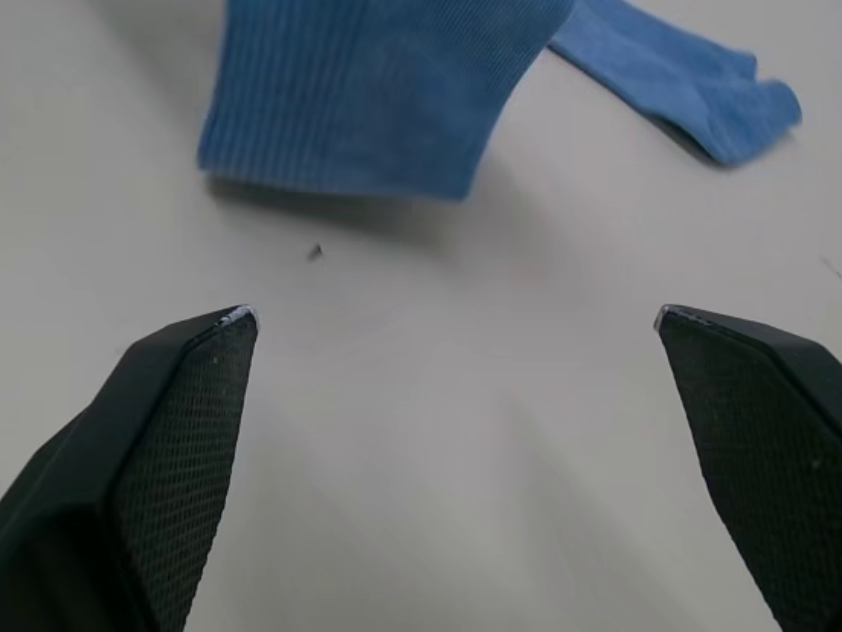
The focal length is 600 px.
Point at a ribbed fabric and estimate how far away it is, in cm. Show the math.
Location: (389, 20)
Endpoints: (226, 35), (541, 51)
Size in pixels = sqrt((541 - 226)^2 + (51 - 35)^2) = 315 px
Real size: about 8.2 cm
Distance from the camera = focal length * real size / size in pixels = 600 * 8.2 / 315 = 15.6 cm
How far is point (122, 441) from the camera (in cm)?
6.0
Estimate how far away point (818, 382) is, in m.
0.067
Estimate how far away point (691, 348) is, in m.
0.093
